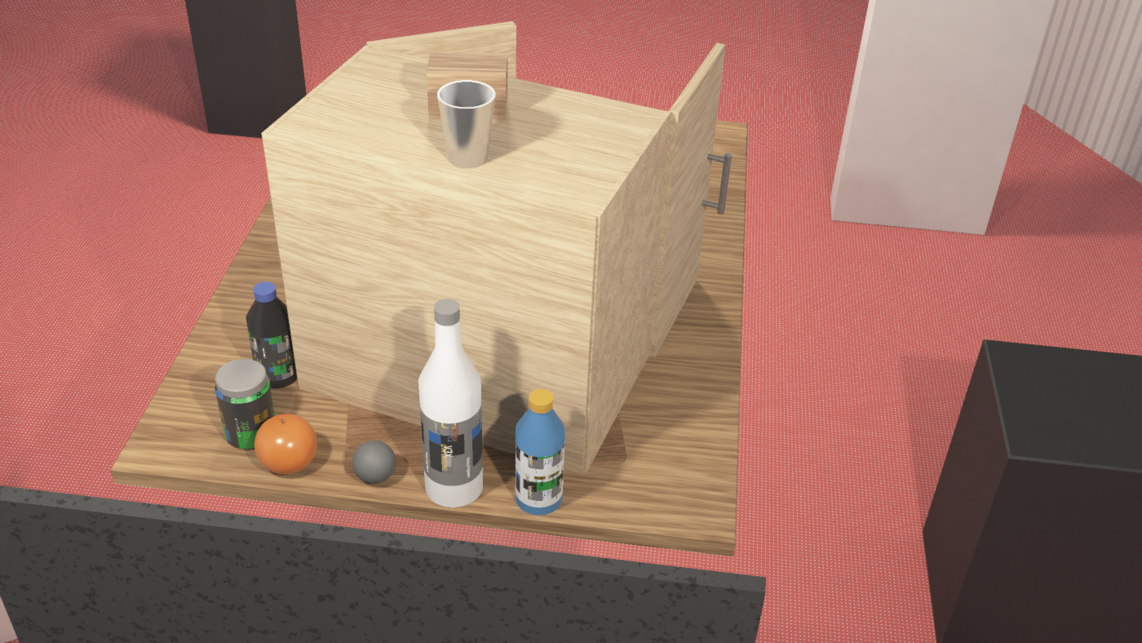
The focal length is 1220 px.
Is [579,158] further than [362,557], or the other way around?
[579,158]

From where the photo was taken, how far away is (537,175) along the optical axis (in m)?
1.439

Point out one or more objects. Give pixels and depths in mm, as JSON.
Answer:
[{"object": "bottle", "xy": [271, 335], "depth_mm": 1689}]

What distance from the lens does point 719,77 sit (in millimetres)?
1741

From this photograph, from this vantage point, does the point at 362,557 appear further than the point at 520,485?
No

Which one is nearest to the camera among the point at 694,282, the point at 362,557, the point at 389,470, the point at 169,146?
the point at 362,557

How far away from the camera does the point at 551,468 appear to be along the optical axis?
1530mm

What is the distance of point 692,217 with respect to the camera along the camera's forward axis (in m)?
1.812

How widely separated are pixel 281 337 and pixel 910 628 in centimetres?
145.4

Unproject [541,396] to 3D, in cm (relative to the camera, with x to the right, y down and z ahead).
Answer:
(-3.6, 9.2, 149.1)

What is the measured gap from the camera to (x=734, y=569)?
100.90 inches

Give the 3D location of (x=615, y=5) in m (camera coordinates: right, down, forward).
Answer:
(0.171, -1.213, 4.697)

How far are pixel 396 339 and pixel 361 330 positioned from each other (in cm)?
5.1

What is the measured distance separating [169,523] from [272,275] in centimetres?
74.3

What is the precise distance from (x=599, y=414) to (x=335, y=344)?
0.372 m

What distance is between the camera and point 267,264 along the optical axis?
6.489 feet

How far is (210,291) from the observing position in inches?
127.48

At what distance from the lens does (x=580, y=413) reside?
5.140ft
